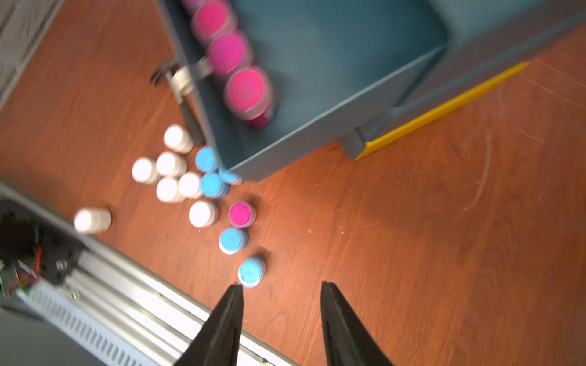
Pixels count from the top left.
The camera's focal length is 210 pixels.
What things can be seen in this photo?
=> Small white, blue and pink cylinders, a dark bin, a wooden surface, a metal rail, gripper fingers
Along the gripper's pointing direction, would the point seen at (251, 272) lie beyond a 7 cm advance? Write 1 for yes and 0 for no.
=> 1
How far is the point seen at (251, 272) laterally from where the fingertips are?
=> Left 4.7 cm.
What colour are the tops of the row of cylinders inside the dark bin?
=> Their tops are pink.
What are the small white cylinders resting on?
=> The white cylinders are on the brown wooden surface.
